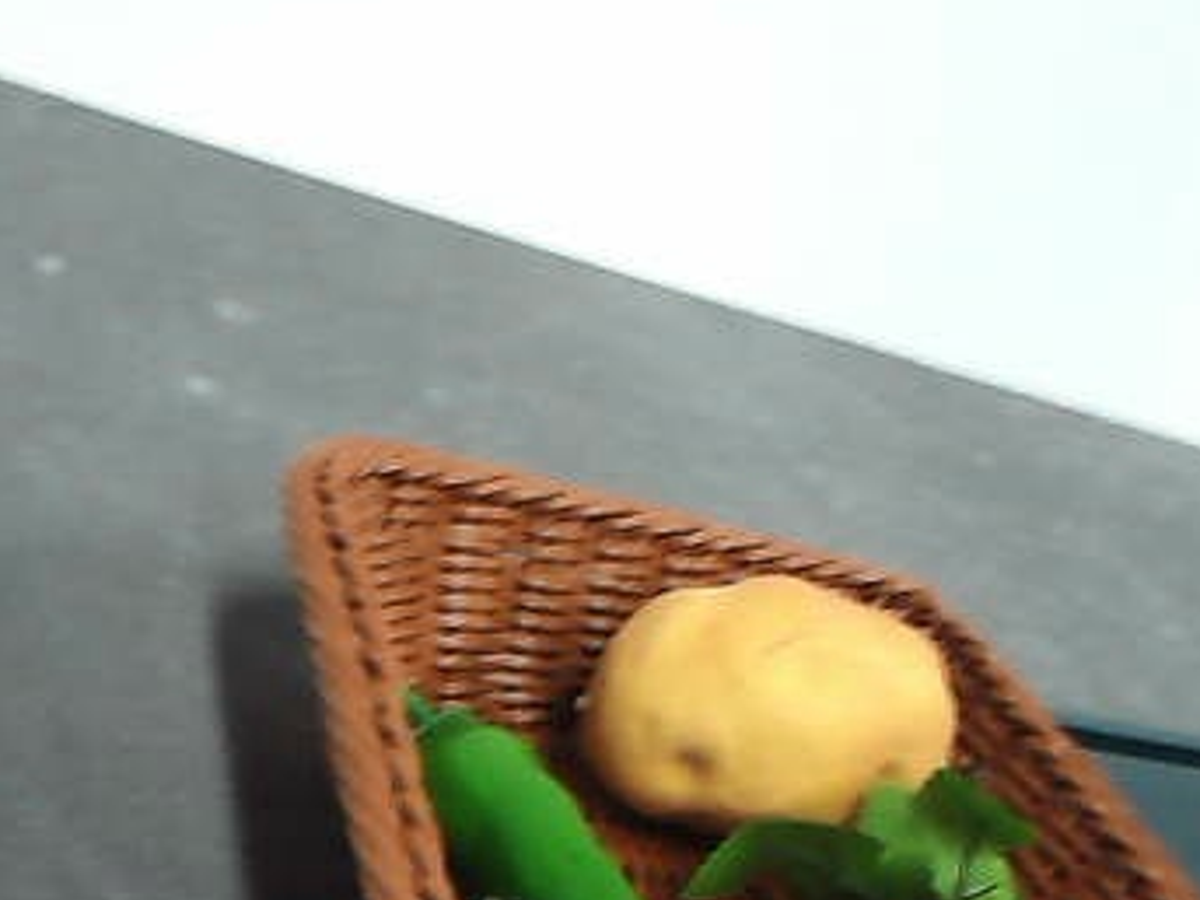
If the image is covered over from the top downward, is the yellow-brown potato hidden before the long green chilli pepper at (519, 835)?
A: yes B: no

A

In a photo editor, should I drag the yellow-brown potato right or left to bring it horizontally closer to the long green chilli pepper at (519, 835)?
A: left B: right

A

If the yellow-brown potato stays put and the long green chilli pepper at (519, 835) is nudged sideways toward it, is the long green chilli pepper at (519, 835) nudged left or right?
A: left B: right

B

